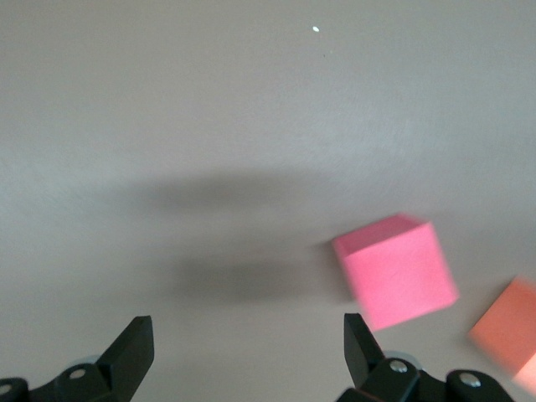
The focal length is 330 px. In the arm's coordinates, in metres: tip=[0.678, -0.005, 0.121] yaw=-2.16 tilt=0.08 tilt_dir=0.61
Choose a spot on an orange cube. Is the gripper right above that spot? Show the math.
Orange cube: pixel (507, 335)
Where the gripper would land: (267, 258)
Error right in the image ≈ 0.187 m
Error up in the image ≈ -0.052 m
Image right, in the arm's axes = (cos(yaw), sin(yaw)) = (cos(-2.16), sin(-2.16)) = (-0.556, -0.831)
Image up, in the arm's axes = (-sin(yaw), cos(yaw)) = (0.831, -0.556)
Move = error right × image right + error up × image up = 0.187 × (-0.556, -0.831) + (-0.052) × (0.831, -0.556) = (-0.147, -0.126) m
Goal = tip + move = (0.678, -0.005) + (-0.147, -0.126) = (0.531, -0.131) m
Length of the move = √((-0.147)² + (-0.126)²) = 0.194 m
Lined up (within 0.02 m)? 0.194 ≥ 0.02, so no
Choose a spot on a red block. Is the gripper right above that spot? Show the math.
Red block: pixel (396, 270)
Where the gripper would land: (267, 258)
Error right in the image ≈ 0.094 m
Error up in the image ≈ 0.007 m (measured parallel to the ground, though from here the point appears below the landing spot)
Image right, in the arm's axes = (cos(yaw), sin(yaw)) = (cos(-2.16), sin(-2.16)) = (-0.556, -0.831)
Image up, in the arm's axes = (-sin(yaw), cos(yaw)) = (0.831, -0.556)
Move = error right × image right + error up × image up = 0.094 × (-0.556, -0.831) + 0.007 × (0.831, -0.556) = (-0.046, -0.082) m
Goal = tip + move = (0.678, -0.005) + (-0.046, -0.082) = (0.632, -0.087) m
Length of the move = √((-0.046)² + (-0.082)²) = 0.094 m
Lined up (within 0.02 m)? 0.094 ≥ 0.02, so no
